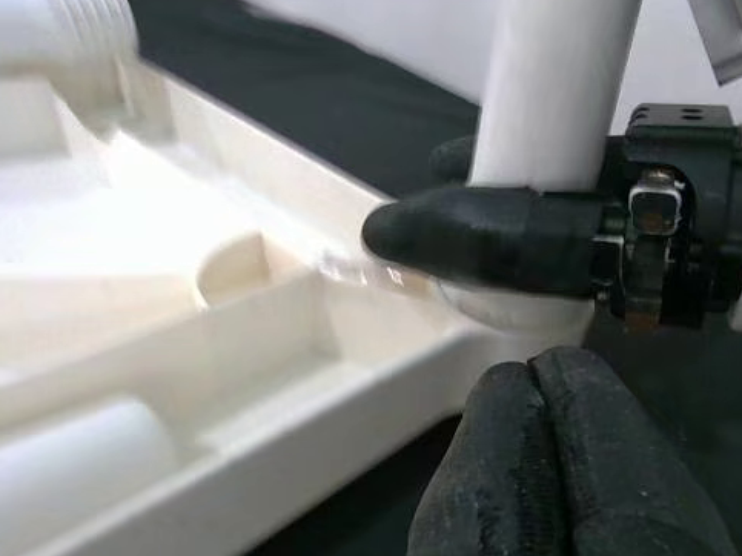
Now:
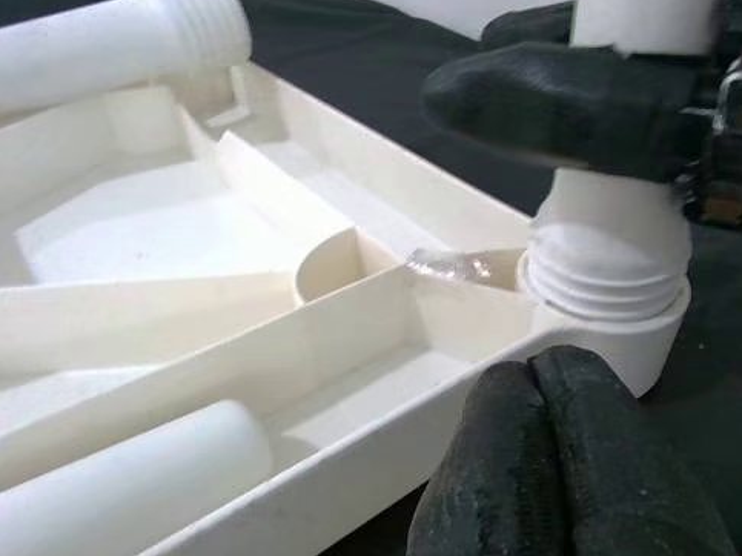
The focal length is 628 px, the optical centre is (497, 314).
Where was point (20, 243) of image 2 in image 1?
out of view
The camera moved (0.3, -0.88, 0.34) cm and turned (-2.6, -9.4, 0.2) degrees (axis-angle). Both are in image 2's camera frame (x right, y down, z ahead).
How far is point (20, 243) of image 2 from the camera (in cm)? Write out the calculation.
Same point in image 1: out of view, so can't triangulate
Depth ≈ 28.1 cm
